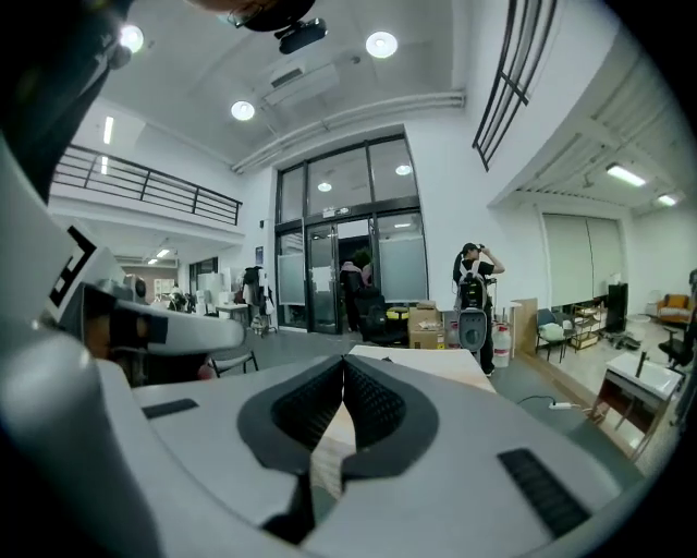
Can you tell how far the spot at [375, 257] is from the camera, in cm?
Roughly 311.3 cm from the viewpoint.
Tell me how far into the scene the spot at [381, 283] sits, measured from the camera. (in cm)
Close to 313.8 cm.
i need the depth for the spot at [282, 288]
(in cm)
The spot at [282, 288] sits about 407.0 cm away.
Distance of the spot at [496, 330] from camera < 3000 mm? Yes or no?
Yes
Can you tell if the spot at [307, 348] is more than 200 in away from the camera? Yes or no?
No
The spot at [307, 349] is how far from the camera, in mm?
Approximately 2745 mm.
